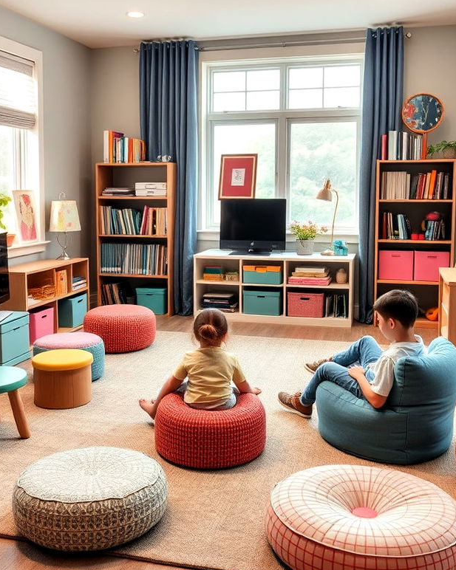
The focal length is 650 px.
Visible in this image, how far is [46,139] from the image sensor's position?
5.84 metres

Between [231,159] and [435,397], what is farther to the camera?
[231,159]

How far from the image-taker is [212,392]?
2.96 m

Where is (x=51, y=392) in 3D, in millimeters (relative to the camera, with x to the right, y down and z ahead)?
(-995, 606, 3633)

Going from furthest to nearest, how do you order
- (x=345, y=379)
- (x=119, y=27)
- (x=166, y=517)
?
1. (x=119, y=27)
2. (x=345, y=379)
3. (x=166, y=517)

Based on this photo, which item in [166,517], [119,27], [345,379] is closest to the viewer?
[166,517]

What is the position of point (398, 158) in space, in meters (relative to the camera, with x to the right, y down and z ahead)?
(1.52, -1.13, 5.76)

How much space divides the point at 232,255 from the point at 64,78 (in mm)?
2327

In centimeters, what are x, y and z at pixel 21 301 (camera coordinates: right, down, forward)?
(-159, 13, 494)

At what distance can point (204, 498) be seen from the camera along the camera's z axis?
2.59 metres

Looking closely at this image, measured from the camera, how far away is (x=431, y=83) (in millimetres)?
5845

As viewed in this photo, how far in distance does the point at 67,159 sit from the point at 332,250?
106 inches

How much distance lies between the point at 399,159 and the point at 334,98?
3.23 feet

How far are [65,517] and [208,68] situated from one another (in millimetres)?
5236

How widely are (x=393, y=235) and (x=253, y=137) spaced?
171cm

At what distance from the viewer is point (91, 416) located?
3.53m

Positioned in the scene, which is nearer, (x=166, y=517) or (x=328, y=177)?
(x=166, y=517)

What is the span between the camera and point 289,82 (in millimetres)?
6294

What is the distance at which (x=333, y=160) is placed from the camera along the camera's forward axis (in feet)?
20.6

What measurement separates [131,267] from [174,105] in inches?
65.4

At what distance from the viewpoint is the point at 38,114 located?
5.65 meters

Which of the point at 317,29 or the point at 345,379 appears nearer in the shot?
the point at 345,379

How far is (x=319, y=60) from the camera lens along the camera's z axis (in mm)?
6159
